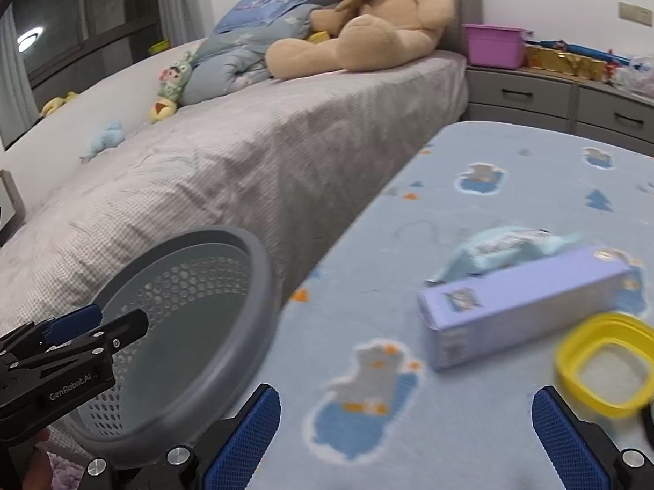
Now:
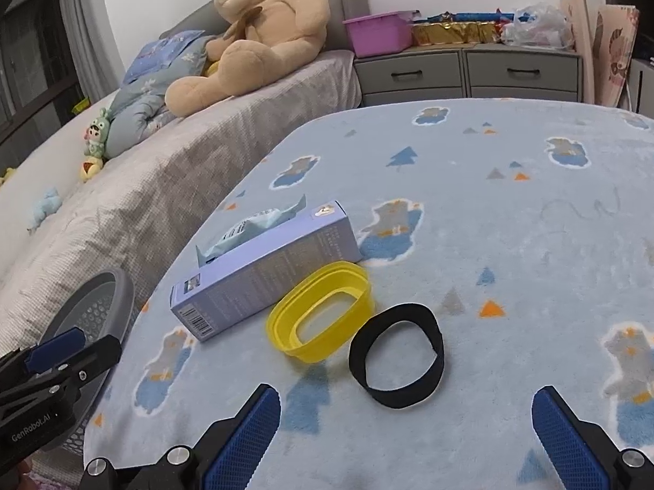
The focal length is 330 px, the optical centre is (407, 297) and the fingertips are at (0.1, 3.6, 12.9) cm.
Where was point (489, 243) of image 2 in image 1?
out of view
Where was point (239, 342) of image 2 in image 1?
[502, 381]
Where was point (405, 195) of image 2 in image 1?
[620, 246]
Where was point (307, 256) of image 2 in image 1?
[590, 299]
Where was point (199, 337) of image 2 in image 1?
[437, 363]
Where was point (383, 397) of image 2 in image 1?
out of view
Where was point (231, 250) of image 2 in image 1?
[509, 269]
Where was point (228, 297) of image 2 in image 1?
[505, 326]
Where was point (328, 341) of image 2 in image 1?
[643, 397]
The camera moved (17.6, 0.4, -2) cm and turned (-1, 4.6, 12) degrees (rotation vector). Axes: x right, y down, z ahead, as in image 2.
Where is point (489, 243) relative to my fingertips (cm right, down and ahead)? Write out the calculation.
Same point in image 1: out of view, so can't triangulate
Estimated depth ≈ 24.5 cm
Right of the camera ≈ 6.3 cm
Down from the camera ≈ -4.2 cm
Offset = (right, down, depth) - fingertips = (6.3, -4.2, 24.5) - (0.1, 3.6, 12.9) = (6.2, -7.8, 11.6) cm
Between the fingers? no
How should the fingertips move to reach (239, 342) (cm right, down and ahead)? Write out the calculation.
Same point in image 1: (502, 381)
Lens distortion: too large to triangulate
Estimated depth ≈ 22.0 cm
Right of the camera ≈ -12.4 cm
Down from the camera ≈ 3.3 cm
Offset = (right, down, depth) - fingertips = (-12.4, 3.3, 22.0) - (0.1, 3.6, 12.9) = (-12.5, -0.3, 9.1) cm
Between the fingers? no
